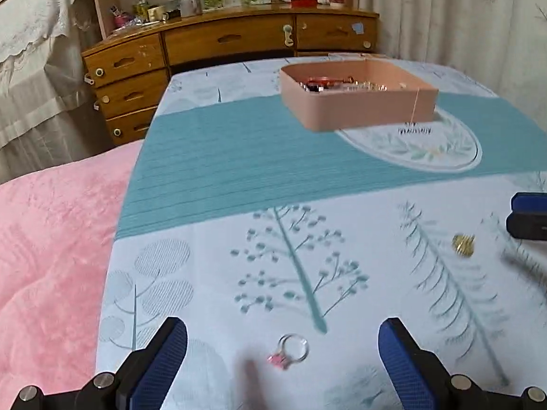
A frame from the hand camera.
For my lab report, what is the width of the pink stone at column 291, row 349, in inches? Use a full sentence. The physical width of the pink stone at column 291, row 349 comes out to 0.7 inches.
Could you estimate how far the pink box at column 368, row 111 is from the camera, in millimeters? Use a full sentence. The distance from the camera to the pink box at column 368, row 111 is 291 millimeters.
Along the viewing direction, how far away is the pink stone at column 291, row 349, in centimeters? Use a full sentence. From the lens, the pink stone at column 291, row 349 is about 15.6 centimeters away.
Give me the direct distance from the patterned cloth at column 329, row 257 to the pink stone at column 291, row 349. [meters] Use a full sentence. The patterned cloth at column 329, row 257 and the pink stone at column 291, row 349 are 0.069 meters apart.
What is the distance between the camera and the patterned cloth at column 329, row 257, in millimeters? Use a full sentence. Seen from the camera, the patterned cloth at column 329, row 257 lies at a depth of 195 millimeters.
